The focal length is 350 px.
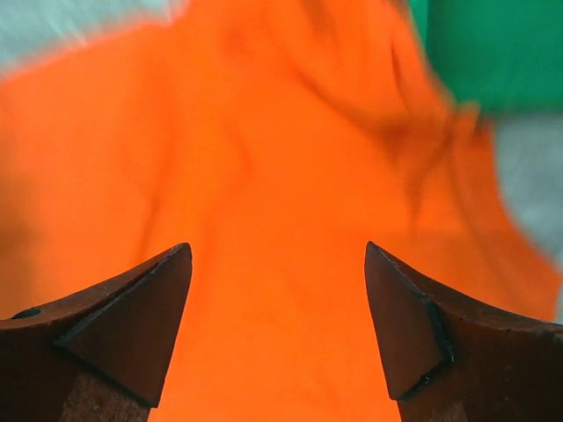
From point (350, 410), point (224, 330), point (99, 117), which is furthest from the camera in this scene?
point (99, 117)

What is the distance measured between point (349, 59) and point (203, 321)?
0.267 metres

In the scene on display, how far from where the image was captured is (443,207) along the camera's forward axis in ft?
0.888

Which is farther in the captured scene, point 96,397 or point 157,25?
point 157,25

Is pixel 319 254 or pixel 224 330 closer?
pixel 319 254

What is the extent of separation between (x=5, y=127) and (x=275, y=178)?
31.8 centimetres

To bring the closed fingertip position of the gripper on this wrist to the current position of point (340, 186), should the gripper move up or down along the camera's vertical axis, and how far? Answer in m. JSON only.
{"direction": "up", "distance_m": 0.037}

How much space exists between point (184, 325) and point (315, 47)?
280 mm

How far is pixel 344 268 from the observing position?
0.291 meters

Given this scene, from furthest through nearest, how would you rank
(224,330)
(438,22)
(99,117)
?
(99,117), (224,330), (438,22)

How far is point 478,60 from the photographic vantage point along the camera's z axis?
0.256 m

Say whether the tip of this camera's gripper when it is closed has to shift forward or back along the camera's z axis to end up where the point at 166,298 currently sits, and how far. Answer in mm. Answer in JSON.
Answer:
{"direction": "back", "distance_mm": 30}

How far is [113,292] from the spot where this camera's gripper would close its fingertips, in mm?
71

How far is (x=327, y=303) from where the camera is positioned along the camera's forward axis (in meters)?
0.297

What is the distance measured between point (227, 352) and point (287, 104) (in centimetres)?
23.4

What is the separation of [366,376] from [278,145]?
21.1 cm

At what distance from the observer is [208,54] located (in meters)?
0.310

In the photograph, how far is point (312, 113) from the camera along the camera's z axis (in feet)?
0.951

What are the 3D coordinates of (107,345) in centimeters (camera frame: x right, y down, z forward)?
(-4.3, 3.3, 8.2)

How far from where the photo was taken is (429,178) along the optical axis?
10.69 inches

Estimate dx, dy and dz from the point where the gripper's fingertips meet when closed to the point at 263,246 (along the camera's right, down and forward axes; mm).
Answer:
(-17, 15, 161)

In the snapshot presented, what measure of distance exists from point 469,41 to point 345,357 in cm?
27.1

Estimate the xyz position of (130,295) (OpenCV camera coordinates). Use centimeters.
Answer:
(-4.3, 2.3, 9.3)

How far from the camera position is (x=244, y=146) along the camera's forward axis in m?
0.310

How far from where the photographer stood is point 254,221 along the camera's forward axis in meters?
0.312

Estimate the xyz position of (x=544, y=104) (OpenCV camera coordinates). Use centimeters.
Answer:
(18.5, -7.6, 24.7)

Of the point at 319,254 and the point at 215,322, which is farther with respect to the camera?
the point at 215,322
